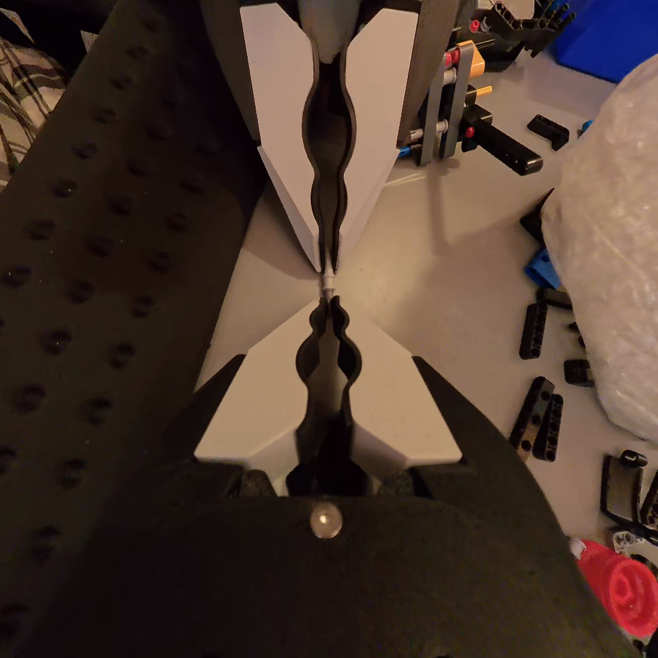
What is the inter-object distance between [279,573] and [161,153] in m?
0.170

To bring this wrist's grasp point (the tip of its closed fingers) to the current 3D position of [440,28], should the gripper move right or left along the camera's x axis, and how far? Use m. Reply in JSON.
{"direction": "right", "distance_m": 0.040}

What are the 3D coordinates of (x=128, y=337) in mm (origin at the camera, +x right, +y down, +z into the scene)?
(-83, 3, 114)

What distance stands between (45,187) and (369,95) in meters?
0.143

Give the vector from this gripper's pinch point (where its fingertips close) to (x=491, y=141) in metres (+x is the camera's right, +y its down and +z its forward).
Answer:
(0.091, -0.091, 0.003)

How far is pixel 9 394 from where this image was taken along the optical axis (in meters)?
0.101

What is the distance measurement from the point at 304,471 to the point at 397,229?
5.89 inches

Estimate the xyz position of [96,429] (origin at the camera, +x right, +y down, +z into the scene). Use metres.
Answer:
(-0.088, 0.038, 0.104)

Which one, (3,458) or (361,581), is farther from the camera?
(3,458)

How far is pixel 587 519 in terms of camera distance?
0.158 metres

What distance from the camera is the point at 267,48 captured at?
10.2cm

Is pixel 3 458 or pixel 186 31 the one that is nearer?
pixel 3 458

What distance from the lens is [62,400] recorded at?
0.104 m

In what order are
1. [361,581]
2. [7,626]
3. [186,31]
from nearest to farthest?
[361,581]
[7,626]
[186,31]

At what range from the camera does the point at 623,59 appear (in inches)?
9.39

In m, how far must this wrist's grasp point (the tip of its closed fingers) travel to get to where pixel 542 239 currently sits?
0.164

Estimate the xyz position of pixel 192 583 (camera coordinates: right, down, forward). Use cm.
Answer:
(-2.1, 3.9, 4.2)

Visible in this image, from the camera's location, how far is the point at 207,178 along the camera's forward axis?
0.448ft

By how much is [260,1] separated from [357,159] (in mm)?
59

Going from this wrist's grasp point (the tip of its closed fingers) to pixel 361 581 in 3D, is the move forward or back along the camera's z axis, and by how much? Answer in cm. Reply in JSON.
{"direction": "back", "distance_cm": 11.0}

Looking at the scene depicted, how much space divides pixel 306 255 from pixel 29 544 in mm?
160

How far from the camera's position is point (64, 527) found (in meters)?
0.096

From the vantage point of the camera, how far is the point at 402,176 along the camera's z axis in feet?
0.611

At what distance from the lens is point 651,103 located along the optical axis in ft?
0.314

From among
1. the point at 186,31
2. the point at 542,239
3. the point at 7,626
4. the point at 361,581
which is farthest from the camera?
the point at 542,239

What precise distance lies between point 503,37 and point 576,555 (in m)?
0.332

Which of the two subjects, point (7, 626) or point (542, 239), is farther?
point (542, 239)
